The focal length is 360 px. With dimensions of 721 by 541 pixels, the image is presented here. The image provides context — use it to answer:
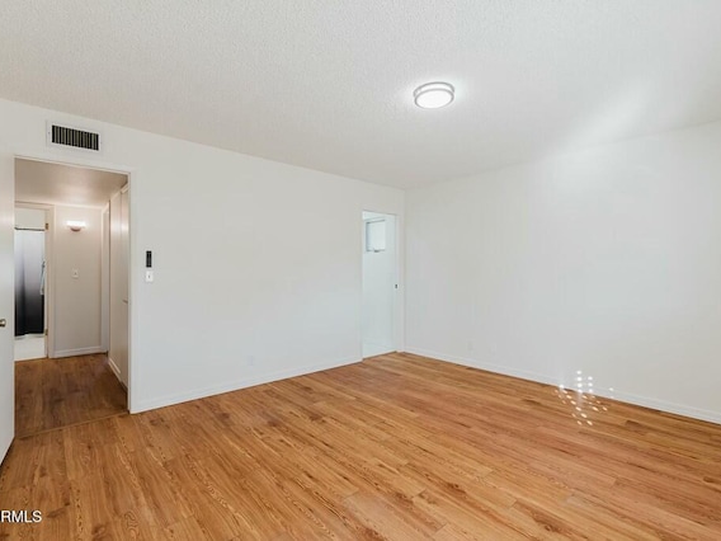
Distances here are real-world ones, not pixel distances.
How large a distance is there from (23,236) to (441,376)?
7.98m

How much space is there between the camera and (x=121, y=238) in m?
3.94

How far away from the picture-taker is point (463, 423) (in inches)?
122

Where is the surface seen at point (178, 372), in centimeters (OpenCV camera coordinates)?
(-177, 99, 347)

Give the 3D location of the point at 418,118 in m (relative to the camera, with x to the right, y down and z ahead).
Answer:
(0.48, -1.27, 3.03)

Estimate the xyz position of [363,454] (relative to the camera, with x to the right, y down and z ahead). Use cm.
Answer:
(2, 130, 256)

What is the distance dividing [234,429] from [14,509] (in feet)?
4.29

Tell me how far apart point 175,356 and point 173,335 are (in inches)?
7.9

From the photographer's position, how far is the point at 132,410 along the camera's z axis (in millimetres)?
3184

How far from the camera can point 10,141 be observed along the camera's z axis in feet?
8.72

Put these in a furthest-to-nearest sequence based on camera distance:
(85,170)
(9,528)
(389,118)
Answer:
(85,170) > (389,118) > (9,528)

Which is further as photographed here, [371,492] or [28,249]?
[28,249]

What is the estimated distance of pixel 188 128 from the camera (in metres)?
3.21

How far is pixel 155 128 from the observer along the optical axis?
322cm

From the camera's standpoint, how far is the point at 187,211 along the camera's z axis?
3520 mm

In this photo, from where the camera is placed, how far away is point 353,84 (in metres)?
2.47

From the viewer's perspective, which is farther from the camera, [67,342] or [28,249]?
[28,249]

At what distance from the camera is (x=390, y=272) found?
5936 millimetres

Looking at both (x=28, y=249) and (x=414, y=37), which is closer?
(x=414, y=37)

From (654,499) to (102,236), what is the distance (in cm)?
713

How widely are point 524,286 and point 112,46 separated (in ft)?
14.4

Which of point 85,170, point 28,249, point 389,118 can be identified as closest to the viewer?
point 389,118

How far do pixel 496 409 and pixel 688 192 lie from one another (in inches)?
102
